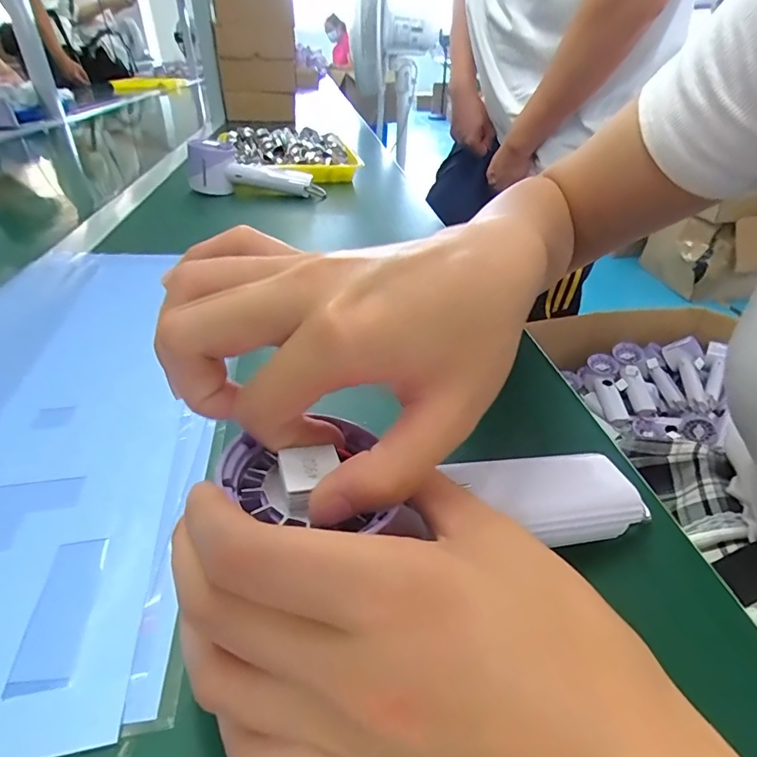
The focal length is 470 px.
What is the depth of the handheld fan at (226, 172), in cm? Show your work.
Edges: (189, 186), (324, 190)
Real size ≈ 19.5 cm
Apparent size = √((324 − 189)² + (190 − 186)²) = 135 px
Distance = focal length × real size ÷ apparent size = 470 × 19.5 ÷ 135 = 67.9 cm
